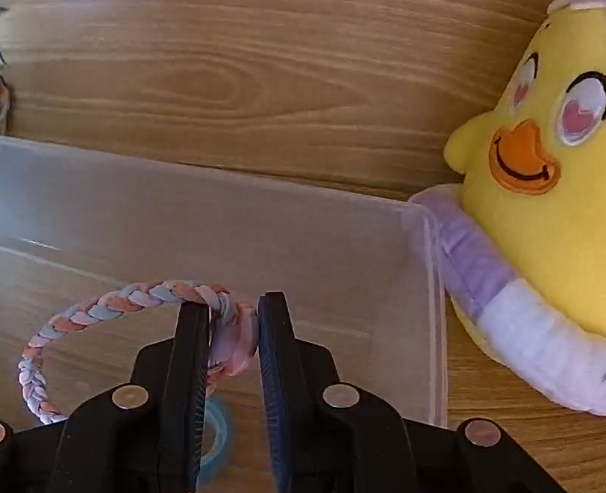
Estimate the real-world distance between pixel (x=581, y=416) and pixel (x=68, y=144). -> 14.6 inches
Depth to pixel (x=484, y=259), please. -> 6.4 inches
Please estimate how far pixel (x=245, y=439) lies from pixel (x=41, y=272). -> 5.6 inches
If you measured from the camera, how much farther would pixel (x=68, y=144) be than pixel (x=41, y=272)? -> 2.8 inches
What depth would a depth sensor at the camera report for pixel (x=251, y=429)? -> 7.3 inches
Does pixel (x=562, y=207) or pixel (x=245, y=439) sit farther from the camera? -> pixel (x=245, y=439)
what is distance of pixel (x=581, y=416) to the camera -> 7.9 inches
